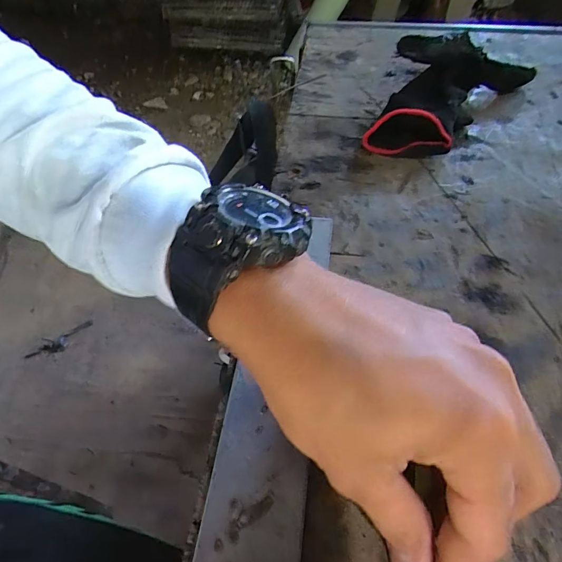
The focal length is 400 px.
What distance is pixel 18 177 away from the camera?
176mm

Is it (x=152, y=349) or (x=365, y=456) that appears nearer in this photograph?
(x=365, y=456)

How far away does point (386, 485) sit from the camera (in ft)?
0.466

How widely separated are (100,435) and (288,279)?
1000 millimetres

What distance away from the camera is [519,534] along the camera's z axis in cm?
17.8

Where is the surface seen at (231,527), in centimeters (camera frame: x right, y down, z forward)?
(-2.3, 11.3, 18.2)

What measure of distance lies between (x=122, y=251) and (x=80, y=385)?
0.991 meters

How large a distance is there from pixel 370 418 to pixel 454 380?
0.098 feet

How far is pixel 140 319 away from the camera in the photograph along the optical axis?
3.883 feet

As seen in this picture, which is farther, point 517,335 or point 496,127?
point 496,127

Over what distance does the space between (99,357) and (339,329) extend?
108.3 cm

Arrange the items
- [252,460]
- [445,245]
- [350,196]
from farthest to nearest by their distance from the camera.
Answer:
[350,196] > [445,245] > [252,460]

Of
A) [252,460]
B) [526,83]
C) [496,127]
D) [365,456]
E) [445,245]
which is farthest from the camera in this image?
[526,83]

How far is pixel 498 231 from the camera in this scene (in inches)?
11.37

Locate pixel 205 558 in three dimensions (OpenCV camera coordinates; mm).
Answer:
(-33, 122, 175)

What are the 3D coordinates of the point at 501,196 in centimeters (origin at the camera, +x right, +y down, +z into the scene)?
(17.4, -6.7, 31.3)

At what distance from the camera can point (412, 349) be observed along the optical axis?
0.438 ft

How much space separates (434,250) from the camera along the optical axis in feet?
0.928

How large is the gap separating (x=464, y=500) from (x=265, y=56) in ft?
8.138

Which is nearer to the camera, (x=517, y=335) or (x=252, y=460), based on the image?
(x=252, y=460)

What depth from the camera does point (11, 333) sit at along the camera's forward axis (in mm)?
1104

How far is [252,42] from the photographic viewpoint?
84.68 inches

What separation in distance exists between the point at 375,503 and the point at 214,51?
2479mm
